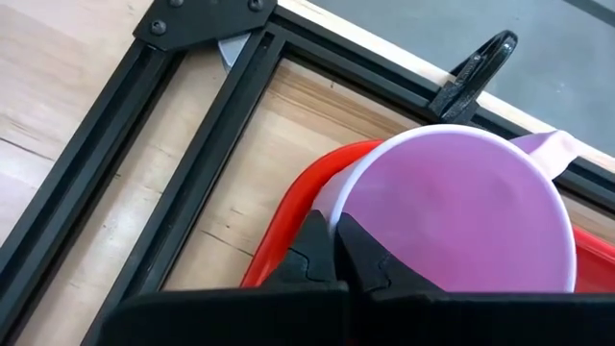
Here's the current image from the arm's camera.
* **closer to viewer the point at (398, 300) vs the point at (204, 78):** The point at (398, 300)
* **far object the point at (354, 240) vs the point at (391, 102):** The point at (391, 102)
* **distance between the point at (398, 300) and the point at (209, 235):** 151 mm
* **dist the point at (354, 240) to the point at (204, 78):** 162 mm
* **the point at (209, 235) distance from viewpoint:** 183 mm
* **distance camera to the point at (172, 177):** 174 mm
